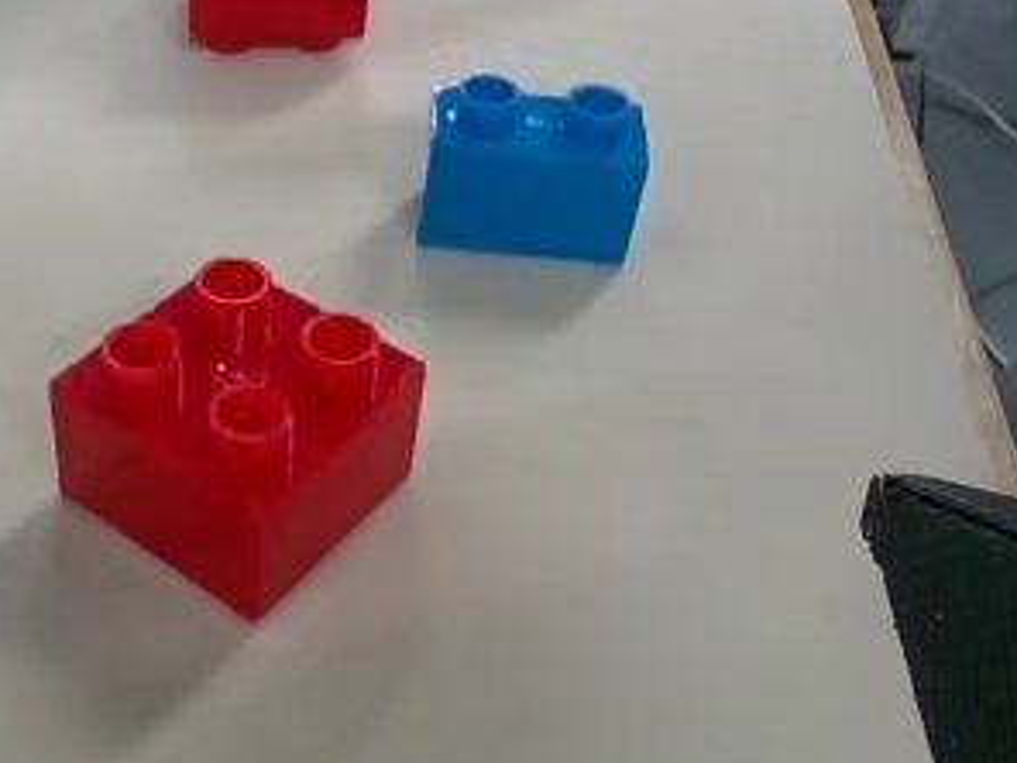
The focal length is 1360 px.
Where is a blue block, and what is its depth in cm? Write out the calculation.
Location: (530, 173)
Edge pixels: (430, 157), (645, 179)
Size in the image = sqrt((645 - 430)^2 + (179 - 157)^2) = 216 px
Real size ≈ 3.1 cm
Depth = focal length * real size / size in the image = 1360 * 3.1 / 216 = 19.5 cm
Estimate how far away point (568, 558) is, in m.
0.17
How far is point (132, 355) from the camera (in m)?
0.16
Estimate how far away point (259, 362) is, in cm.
16.0
